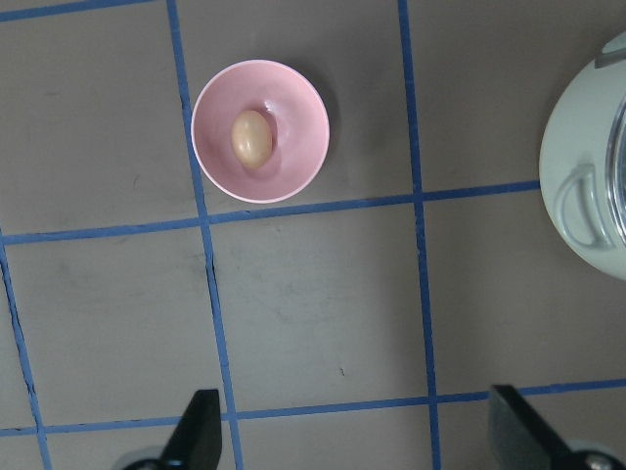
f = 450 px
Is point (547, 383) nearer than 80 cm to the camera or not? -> Yes
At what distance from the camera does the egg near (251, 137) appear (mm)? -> Estimated at 466 mm.
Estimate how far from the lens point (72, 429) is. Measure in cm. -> Estimated at 55.3 cm.
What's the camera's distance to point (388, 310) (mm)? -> Depth: 517 mm.
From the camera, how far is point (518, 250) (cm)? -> About 50.1 cm.
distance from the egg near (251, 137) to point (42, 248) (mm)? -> Around 278 mm.
